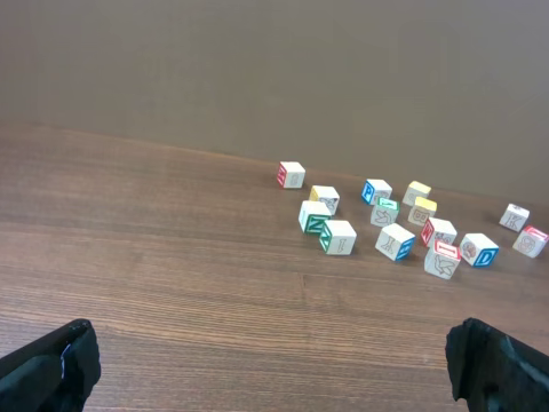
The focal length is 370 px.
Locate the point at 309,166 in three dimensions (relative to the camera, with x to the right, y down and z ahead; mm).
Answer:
(60, -68, 638)

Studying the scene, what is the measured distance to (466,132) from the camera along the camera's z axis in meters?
0.612

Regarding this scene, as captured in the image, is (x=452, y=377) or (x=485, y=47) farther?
(x=485, y=47)

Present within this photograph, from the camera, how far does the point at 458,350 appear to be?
95 millimetres

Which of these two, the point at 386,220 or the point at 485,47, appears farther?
the point at 485,47

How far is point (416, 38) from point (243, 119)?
28.6cm

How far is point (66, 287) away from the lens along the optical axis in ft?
1.039

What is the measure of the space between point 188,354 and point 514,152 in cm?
63.0

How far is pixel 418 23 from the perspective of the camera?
1.726 ft

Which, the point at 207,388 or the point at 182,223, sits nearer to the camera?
the point at 207,388

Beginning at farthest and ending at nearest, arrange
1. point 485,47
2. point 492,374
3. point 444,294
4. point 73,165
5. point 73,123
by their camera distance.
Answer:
1. point 73,123
2. point 485,47
3. point 73,165
4. point 444,294
5. point 492,374

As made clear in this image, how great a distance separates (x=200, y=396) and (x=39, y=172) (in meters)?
0.368

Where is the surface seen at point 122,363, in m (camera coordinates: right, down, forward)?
(-0.109, 0.113, 0.266)

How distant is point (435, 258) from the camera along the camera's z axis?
42.3 cm

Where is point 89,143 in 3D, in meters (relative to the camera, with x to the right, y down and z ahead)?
(-0.278, -0.094, 0.562)

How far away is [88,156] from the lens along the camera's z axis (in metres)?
0.529

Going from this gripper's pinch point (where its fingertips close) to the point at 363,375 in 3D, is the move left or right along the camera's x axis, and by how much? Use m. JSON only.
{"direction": "right", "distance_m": 0.070}

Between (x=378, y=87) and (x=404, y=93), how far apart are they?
0.144 ft

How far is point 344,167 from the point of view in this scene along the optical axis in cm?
64.1

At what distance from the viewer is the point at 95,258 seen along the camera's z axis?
0.353 meters

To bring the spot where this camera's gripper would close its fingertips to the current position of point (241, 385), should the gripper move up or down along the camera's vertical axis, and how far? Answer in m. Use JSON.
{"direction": "down", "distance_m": 0.096}

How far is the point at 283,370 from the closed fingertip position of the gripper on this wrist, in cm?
21.3

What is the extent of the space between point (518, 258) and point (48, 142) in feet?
2.245

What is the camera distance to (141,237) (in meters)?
0.393

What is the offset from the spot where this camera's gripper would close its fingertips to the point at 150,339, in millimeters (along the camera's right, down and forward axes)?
(-97, 69, 193)

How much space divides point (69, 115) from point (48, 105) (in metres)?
0.031

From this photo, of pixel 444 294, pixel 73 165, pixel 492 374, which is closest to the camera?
pixel 492 374
